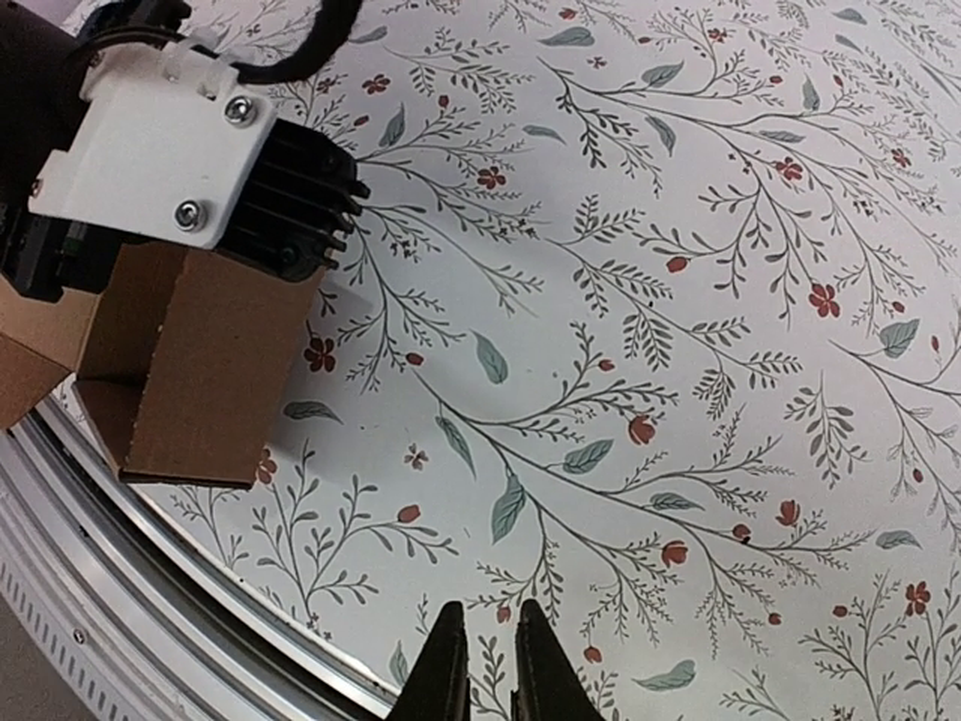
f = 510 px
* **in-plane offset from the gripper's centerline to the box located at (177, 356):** 107 mm left, then 21 mm up
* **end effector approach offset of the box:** 81 mm
